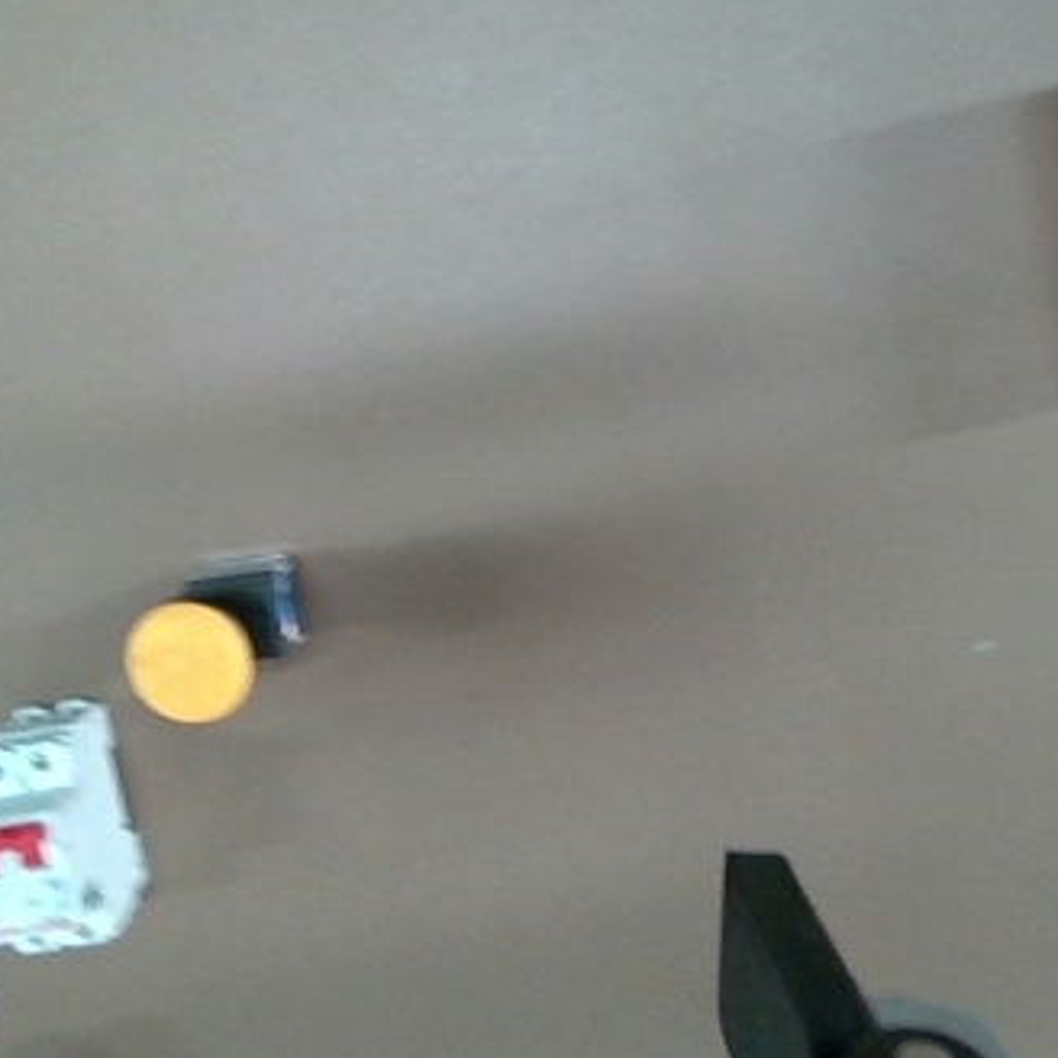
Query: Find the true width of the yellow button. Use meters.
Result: 0.040
